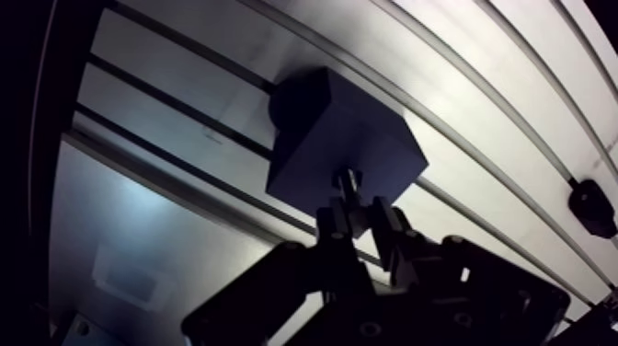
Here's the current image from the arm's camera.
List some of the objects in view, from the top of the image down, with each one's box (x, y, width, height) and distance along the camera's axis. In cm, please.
dark blue box: [267, 68, 161, 148], 19.6 cm
black plastic part: [568, 179, 50, 60], 28.7 cm

